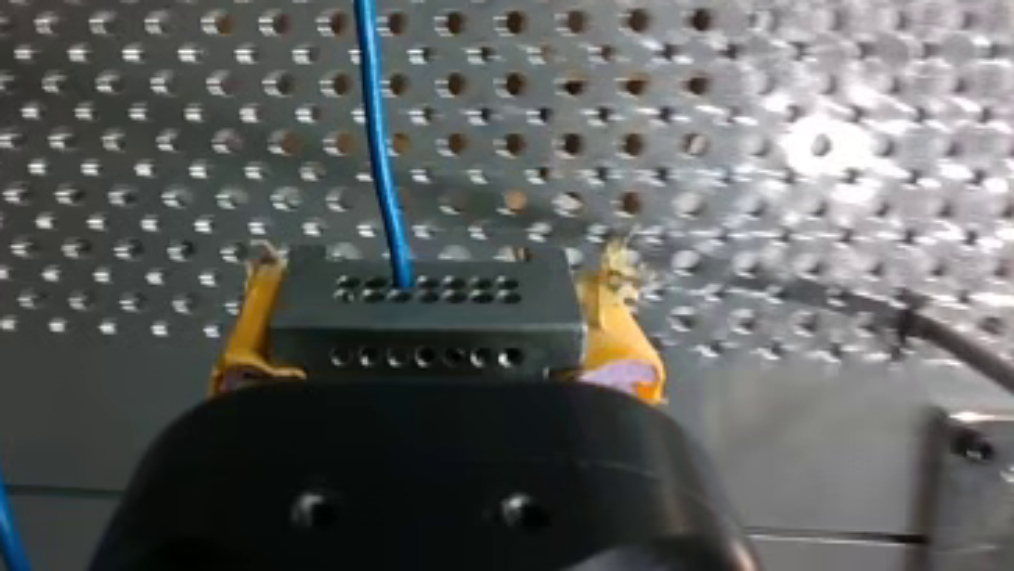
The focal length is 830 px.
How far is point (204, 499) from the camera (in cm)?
7.3
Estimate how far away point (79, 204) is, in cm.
30.6
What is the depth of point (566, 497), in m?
0.073
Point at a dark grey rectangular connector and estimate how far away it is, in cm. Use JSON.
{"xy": [486, 318], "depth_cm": 11.3}
